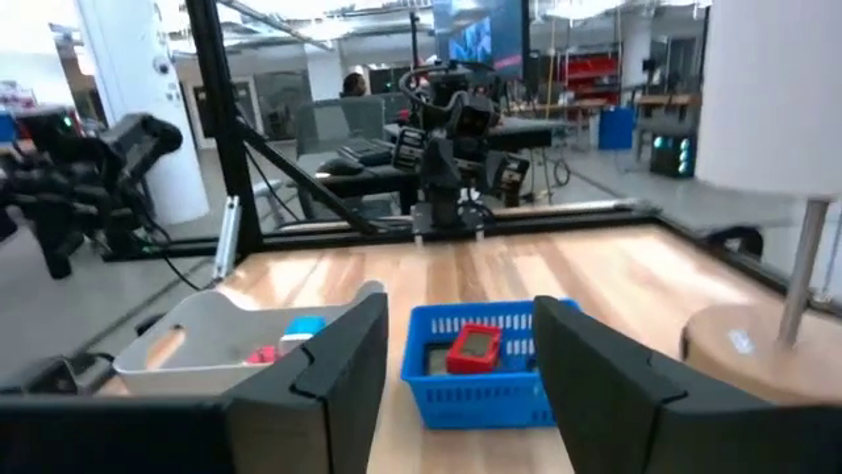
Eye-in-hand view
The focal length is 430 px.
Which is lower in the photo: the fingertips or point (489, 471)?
In the photo, point (489, 471) appears lower than the fingertips.
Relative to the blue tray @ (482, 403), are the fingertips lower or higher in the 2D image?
In the 2D image, the fingertips appear higher than the blue tray @ (482, 403).
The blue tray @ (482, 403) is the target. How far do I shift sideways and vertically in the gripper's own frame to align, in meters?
Go 0.03 meters to the right and 0.17 meters down.
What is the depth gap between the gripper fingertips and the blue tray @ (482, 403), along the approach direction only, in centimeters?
Approximately 16 centimeters.
